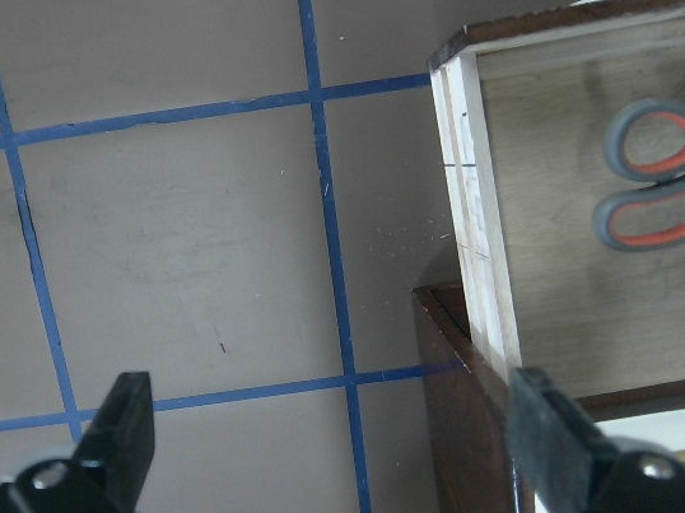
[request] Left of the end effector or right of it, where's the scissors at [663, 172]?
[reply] right
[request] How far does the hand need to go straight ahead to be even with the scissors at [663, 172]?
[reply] 7.7 in
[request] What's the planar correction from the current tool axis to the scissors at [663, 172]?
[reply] right: 7.8 in, up: 1.3 in
